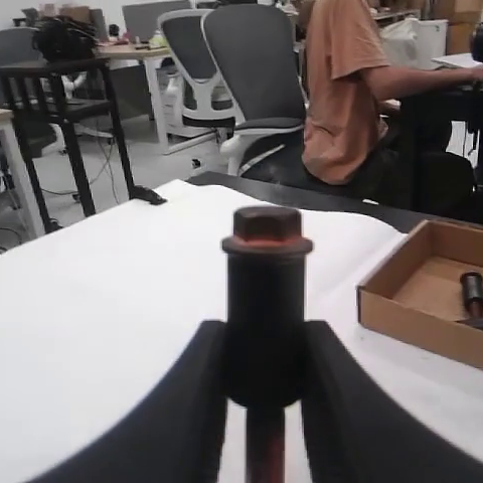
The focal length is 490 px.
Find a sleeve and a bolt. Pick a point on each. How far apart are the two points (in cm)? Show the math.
Sleeve: at (264, 322), depth ≈ 10.6 cm
Bolt: at (266, 230), depth ≈ 11.0 cm
Difference in the image plane ≈ 2.0 cm
Depth difference = 11.0 − 10.6 = 0.4 cm
Distance = √(difference in the image plane² + depth difference²) = √(2.0² + 0.4²) = 2.0 cm
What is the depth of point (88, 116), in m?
2.039
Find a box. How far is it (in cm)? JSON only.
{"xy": [445, 338], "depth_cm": 38.0}
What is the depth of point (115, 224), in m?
0.693
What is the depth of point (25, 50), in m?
2.655
